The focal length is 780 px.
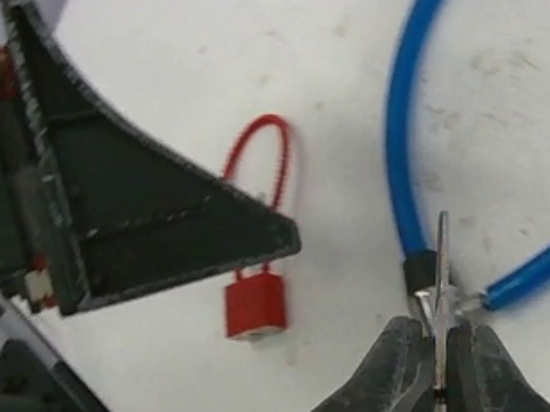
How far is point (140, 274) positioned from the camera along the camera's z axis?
0.920 feet

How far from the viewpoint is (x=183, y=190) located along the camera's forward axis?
286 mm

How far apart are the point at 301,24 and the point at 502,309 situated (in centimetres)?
23.9

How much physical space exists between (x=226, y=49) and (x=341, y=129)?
13.9cm

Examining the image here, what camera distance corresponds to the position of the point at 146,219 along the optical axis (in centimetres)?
28.1

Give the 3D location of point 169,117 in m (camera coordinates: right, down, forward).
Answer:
(-0.070, -0.062, 0.581)

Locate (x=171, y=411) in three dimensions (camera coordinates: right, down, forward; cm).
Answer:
(-6.1, 12.7, 50.0)

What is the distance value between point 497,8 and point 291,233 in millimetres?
176

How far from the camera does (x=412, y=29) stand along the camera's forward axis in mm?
411

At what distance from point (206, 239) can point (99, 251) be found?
1.40 inches

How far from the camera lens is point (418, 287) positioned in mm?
357

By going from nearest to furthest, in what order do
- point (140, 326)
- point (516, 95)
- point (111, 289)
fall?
point (111, 289)
point (516, 95)
point (140, 326)

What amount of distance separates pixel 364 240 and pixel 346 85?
0.319 ft

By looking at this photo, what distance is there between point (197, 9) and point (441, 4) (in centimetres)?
22.8

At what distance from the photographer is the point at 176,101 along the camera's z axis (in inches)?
22.78

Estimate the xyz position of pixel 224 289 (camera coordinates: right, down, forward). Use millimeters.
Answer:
(-28, 51, 491)

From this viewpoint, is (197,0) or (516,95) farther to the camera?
(197,0)

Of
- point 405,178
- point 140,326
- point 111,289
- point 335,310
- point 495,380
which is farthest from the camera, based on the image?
point 140,326

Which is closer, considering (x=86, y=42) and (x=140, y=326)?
(x=140, y=326)

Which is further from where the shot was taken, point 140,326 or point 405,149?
point 140,326

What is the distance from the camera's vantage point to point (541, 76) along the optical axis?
0.353m

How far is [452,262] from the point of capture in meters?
0.366

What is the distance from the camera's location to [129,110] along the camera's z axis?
623mm
